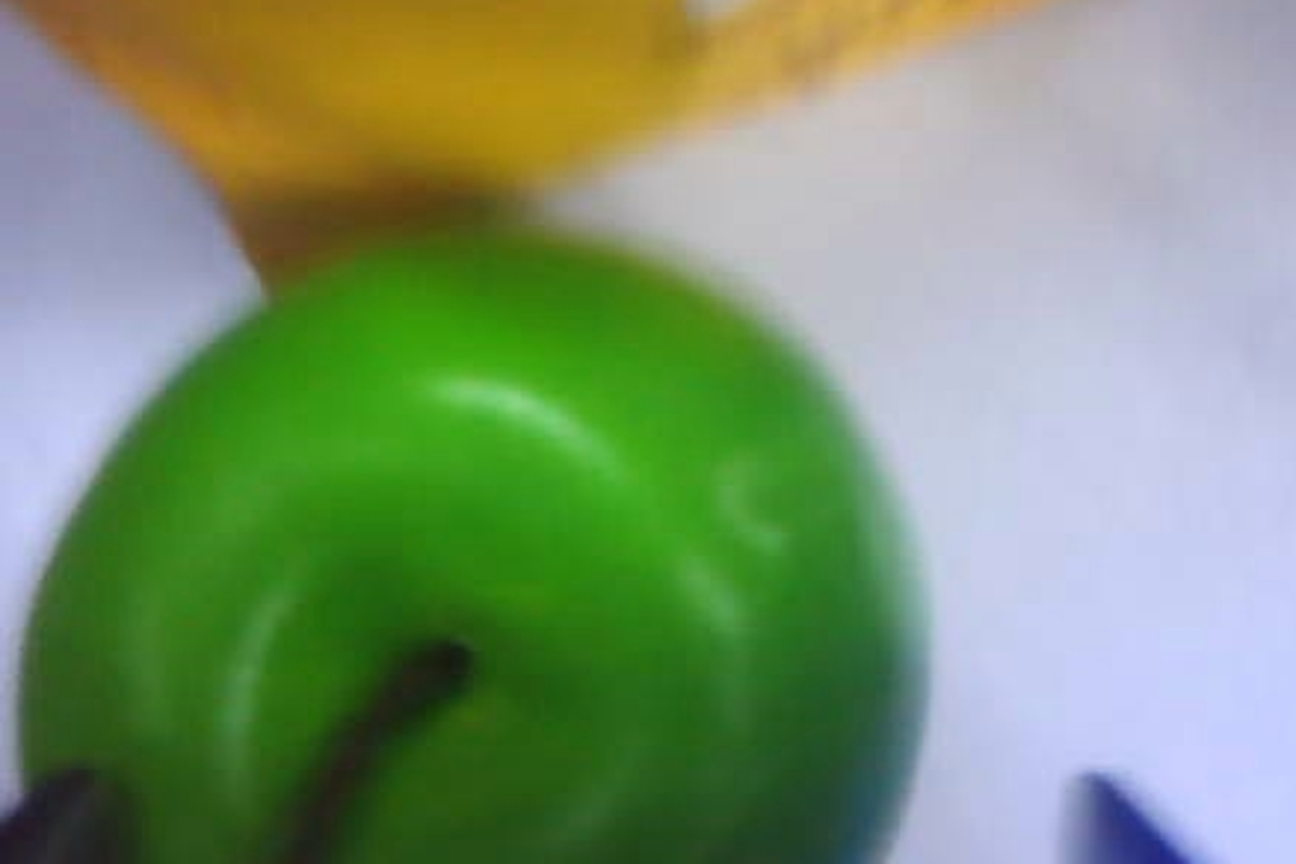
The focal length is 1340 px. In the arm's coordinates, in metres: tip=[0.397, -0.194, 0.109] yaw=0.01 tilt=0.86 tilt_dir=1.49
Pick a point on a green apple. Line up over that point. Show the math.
Green apple: pixel (480, 593)
Spot straight below the gripper: (580, 790)
Offset right in the picture ~ -0.008 m
Offset up in the picture ~ 0.013 m
Picture right, in the arm's axes = (cos(yaw), sin(yaw)) = (cos(0.01), sin(0.01)) = (1.000, 0.010)
Picture up, in the arm's axes = (-sin(yaw), cos(yaw)) = (-0.010, 1.000)
Move = offset right * picture right + offset up * picture up = -0.008 * (1.000, 0.010) + 0.013 * (-0.010, 1.000) = (-0.008, 0.013) m
Target = tip + move = (0.397, -0.194) + (-0.008, 0.013) = (0.389, -0.181) m
Length of the move = sqrt((-0.008)**2 + 0.013**2) = 0.015 m
Lined up to begin with (within 0.02 m)? 0.015 < 0.02, so yes
